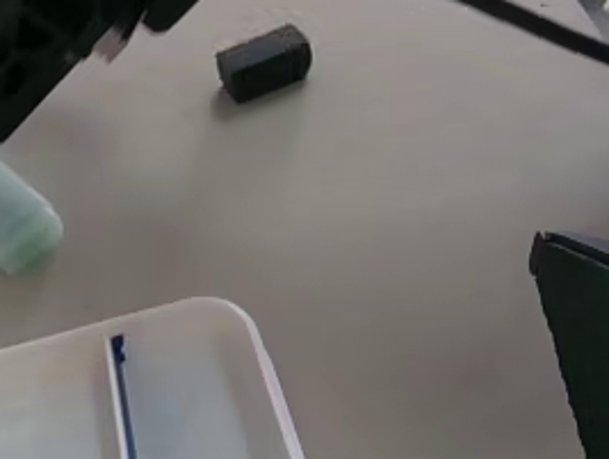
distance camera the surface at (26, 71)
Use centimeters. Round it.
around 24 centimeters
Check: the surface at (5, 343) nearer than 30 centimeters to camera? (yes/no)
yes
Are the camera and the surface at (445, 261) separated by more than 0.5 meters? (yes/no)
no
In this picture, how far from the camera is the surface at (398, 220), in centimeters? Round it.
around 27 centimeters
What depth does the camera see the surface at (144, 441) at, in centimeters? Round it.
around 22 centimeters
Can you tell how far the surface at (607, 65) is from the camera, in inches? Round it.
around 12 inches
